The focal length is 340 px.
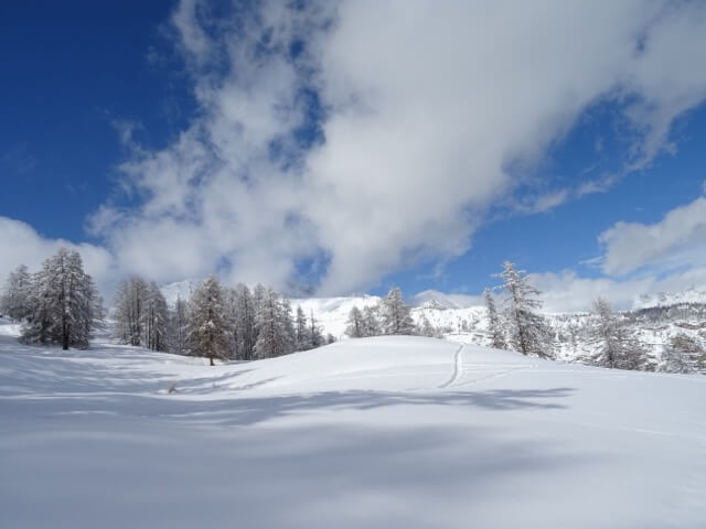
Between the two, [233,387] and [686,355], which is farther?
[686,355]

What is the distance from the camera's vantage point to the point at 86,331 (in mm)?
34844

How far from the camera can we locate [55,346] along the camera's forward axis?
31.6m

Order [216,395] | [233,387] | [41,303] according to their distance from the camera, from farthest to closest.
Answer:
[41,303] > [233,387] > [216,395]

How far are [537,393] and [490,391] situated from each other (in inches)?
43.6

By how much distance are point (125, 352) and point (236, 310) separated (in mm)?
20760

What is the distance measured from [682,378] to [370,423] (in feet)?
40.7

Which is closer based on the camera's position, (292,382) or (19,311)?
(292,382)

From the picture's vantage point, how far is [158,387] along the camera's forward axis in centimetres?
1741

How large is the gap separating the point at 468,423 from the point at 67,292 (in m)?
40.1

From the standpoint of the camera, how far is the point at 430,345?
63.8 ft

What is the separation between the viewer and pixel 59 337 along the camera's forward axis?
3216cm

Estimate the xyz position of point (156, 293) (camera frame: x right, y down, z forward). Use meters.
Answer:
(-26.53, 3.94, 46.22)

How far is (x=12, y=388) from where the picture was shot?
474 inches

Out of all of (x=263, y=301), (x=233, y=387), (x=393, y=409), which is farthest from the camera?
(x=263, y=301)

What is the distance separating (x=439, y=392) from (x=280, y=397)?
4049mm

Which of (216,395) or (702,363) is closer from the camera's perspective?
(216,395)

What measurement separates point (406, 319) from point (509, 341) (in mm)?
13505

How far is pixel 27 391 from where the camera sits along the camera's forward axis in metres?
11.6

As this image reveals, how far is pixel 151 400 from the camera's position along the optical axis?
9.45m

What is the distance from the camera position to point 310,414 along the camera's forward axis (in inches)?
222

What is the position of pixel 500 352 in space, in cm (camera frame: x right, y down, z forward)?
(782, 465, 1820)

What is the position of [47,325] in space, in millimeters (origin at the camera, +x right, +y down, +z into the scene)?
(-28429, 5706, 31969)
